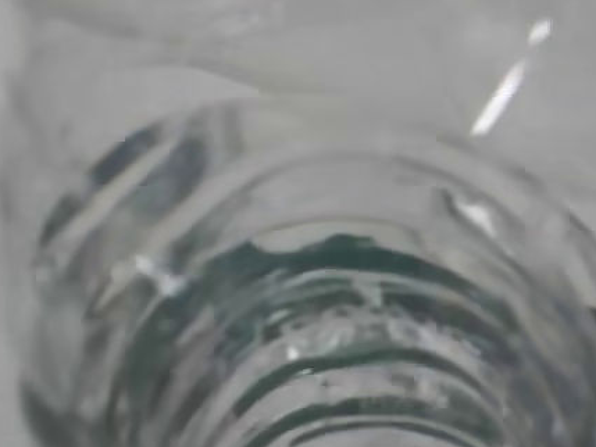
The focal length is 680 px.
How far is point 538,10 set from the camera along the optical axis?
14.35 inches

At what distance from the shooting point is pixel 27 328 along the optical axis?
1.053ft

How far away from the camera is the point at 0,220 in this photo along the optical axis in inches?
14.24

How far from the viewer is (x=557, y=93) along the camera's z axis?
1.250 ft

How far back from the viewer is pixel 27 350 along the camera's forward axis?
0.314 metres
